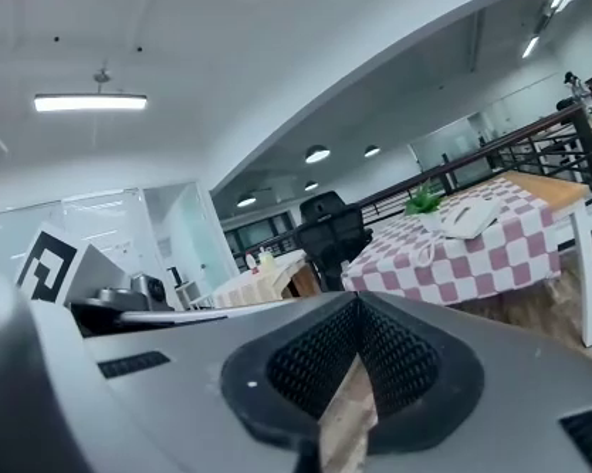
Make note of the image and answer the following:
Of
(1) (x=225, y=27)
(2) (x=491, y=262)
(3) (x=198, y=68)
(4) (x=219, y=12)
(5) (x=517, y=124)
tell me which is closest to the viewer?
(2) (x=491, y=262)

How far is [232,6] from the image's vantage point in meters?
1.61

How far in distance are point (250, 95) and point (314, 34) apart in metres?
1.19

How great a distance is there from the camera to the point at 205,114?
3.40 m

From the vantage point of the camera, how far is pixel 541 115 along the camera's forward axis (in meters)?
2.67

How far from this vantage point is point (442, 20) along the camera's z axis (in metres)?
0.89

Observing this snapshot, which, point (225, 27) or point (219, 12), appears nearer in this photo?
point (219, 12)

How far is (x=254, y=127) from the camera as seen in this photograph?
261.1 centimetres

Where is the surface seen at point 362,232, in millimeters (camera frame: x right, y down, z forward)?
(485, -21, 1539)

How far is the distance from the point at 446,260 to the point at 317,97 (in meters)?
1.98

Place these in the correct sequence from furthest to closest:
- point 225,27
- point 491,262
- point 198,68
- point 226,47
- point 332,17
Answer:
1. point 198,68
2. point 226,47
3. point 225,27
4. point 332,17
5. point 491,262

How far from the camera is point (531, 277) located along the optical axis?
0.46 meters

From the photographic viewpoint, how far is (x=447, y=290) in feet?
2.18

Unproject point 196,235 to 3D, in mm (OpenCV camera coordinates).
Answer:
(-1830, 19, 4034)

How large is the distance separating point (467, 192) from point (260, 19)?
9.692ft

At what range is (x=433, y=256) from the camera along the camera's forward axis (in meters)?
0.65

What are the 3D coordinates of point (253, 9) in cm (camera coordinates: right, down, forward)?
(-70.7, -251.2, 168.7)

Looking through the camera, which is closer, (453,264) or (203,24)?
(453,264)

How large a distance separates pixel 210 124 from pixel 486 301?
4.25 m

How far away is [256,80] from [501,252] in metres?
3.11

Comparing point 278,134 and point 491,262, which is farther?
point 278,134

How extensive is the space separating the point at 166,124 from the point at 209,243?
2.12 meters

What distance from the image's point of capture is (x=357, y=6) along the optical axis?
1.28 m
